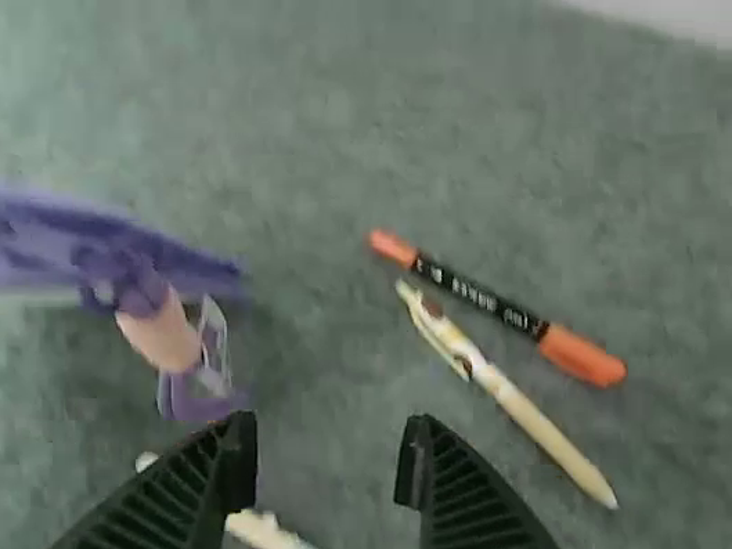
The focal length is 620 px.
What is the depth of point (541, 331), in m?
0.304
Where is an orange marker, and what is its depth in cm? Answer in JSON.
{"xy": [497, 309], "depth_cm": 30.9}
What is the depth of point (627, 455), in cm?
29.4
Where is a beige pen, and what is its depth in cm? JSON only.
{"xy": [504, 394], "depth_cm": 29.6}
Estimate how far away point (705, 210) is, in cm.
33.9
